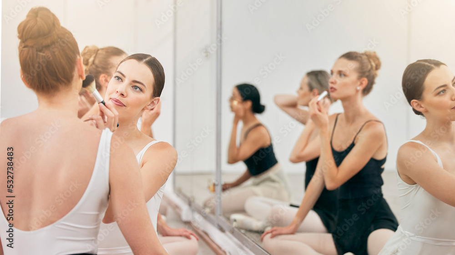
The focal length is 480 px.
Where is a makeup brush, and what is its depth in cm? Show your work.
Pixel: (93, 89)
Edges: (86, 76), (117, 126)
Apparent size = sqrt((117 - 86)^2 + (126 - 76)^2) = 59 px
True size: about 16.0 cm
Distance = focal length * true size / apparent size = 480 * 16.0 / 59 = 130.2 cm
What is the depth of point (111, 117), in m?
1.25
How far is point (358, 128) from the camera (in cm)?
165.6
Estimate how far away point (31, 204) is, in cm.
116.3
